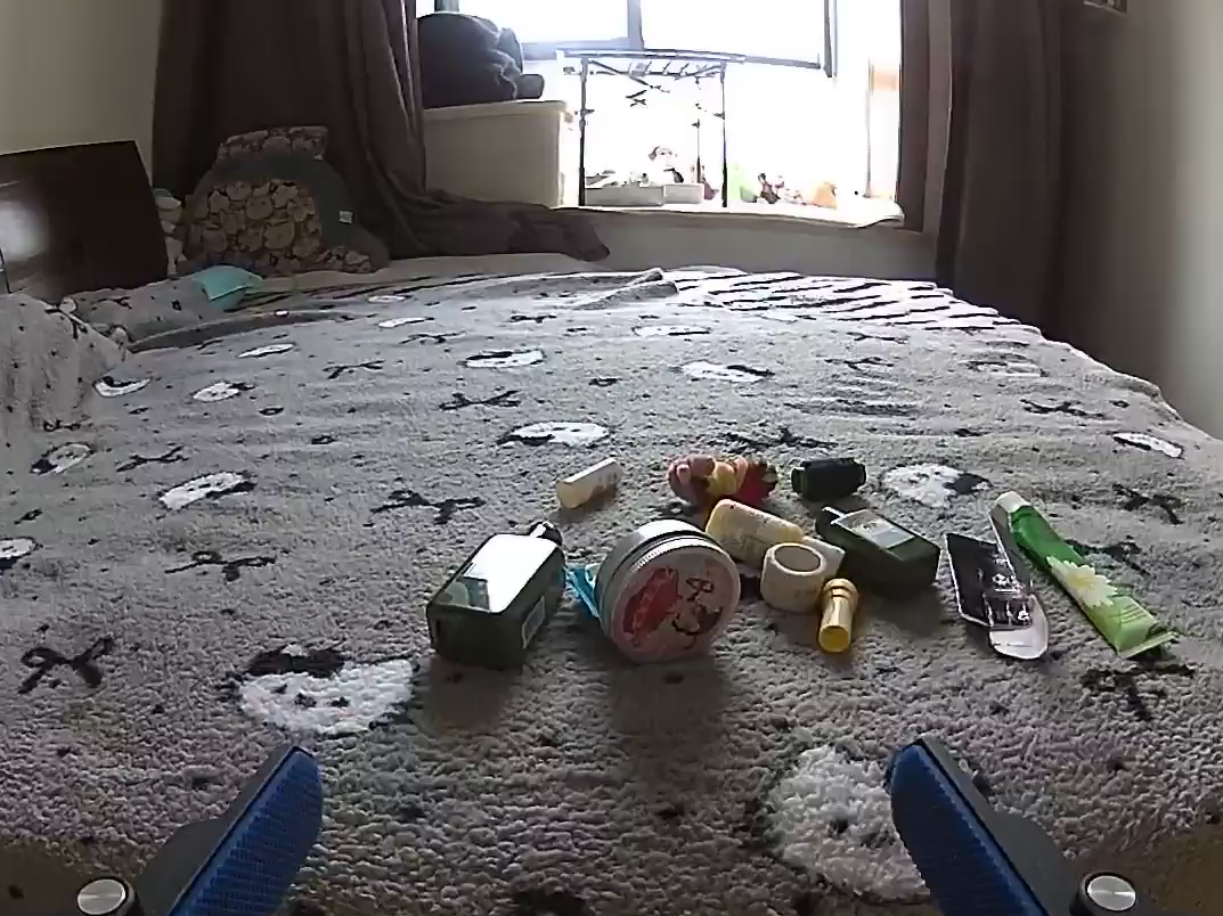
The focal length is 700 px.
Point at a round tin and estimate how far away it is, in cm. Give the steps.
Position in the image: (669, 589)
Opposite edges: (616, 650), (709, 538)
Size in the image = √((709 - 616)² + (650 - 538)²) = 146 px
Physical size ≈ 6.7 cm
Distance from the camera = focal length · physical size / size in the image = 700 · 6.7 / 146 = 32.1 cm
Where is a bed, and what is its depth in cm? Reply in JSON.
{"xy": [42, 524], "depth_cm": 48.2}
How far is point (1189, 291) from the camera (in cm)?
118.5
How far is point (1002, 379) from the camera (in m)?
0.74
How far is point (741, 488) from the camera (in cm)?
47.2
